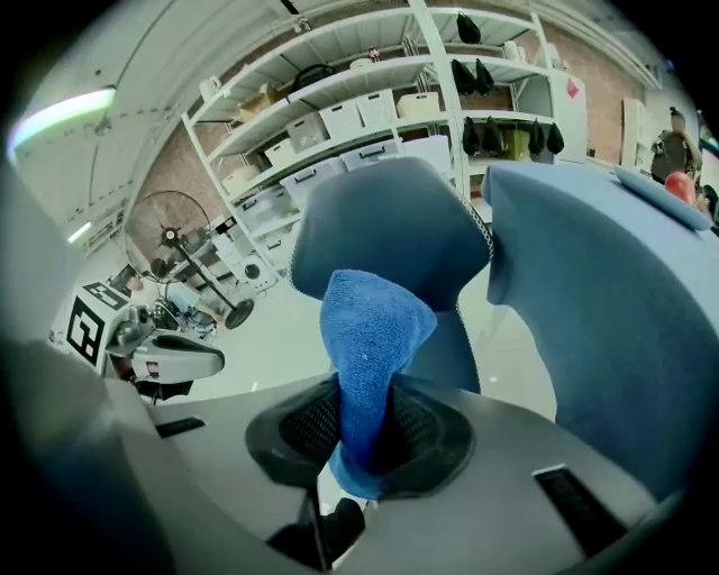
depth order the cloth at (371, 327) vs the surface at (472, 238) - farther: surface at (472, 238)
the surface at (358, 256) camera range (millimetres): 394
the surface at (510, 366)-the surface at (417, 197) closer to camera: surface at (417, 197)
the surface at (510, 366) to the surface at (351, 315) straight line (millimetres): 983
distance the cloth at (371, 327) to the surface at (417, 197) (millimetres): 325
